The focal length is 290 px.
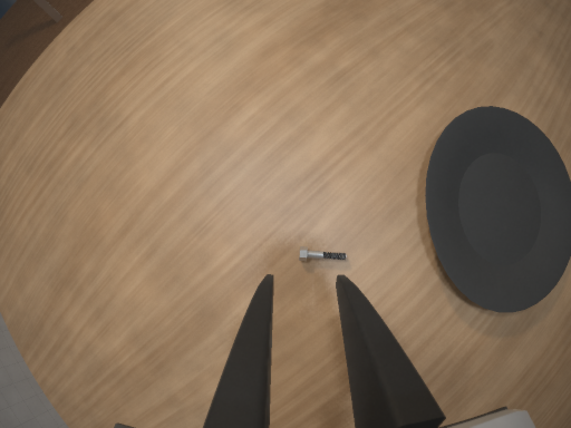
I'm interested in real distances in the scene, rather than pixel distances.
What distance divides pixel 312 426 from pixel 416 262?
6.42 inches

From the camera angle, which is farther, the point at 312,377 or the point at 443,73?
the point at 443,73

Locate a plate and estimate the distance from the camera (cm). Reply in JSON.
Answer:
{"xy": [499, 208], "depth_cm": 20.6}

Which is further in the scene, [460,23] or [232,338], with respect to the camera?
[460,23]

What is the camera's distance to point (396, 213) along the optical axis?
21.8cm

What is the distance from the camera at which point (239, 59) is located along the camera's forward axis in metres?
0.248

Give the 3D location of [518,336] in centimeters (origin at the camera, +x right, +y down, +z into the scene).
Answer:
(21.6, 11.3, 19.2)

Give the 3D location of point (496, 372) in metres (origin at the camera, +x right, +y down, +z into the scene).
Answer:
(0.195, 0.146, 0.190)

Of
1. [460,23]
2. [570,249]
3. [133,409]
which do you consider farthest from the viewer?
[460,23]

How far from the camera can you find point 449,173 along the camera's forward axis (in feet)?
0.680

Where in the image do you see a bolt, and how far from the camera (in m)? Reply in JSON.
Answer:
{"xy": [319, 254], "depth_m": 0.211}

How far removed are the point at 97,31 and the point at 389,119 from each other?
379mm

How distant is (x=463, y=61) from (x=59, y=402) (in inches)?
23.16

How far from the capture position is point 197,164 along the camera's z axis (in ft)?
0.776

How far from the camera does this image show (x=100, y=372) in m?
0.220

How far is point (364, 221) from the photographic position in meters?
0.219

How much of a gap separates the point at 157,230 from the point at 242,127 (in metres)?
0.114

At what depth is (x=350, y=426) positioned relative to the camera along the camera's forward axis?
19.7cm

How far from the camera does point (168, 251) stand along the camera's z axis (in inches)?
9.02
